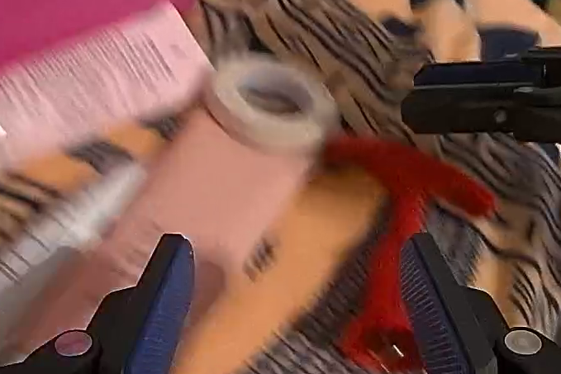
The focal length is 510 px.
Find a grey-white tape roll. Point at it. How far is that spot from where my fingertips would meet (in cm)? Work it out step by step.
Where the fingertips would meet: at (297, 248), depth ≈ 13.1 cm
Grey-white tape roll: at (242, 98), depth ≈ 21.9 cm
Forward = object depth - fingertip depth = 21.9 - 13.1 = 8.8 cm
Right of the fingertips ≈ -2.4 cm
Down from the fingertips ≈ -4.2 cm
Total distance = √(forward² + right² + down²) = √(8.8² + (-2.4)² + (-4.2)²) = 10.0 cm
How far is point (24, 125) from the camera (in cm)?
16.9
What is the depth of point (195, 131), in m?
0.206
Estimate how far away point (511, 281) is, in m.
0.209
